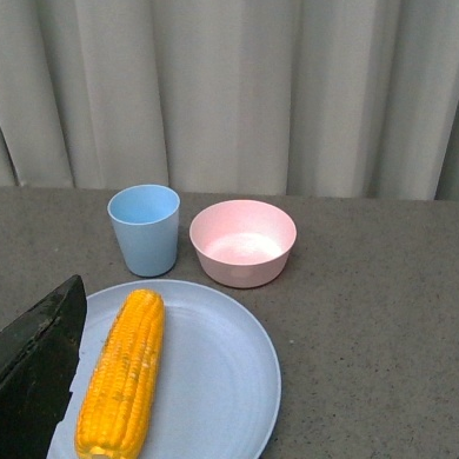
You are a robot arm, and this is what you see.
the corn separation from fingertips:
30.3 cm
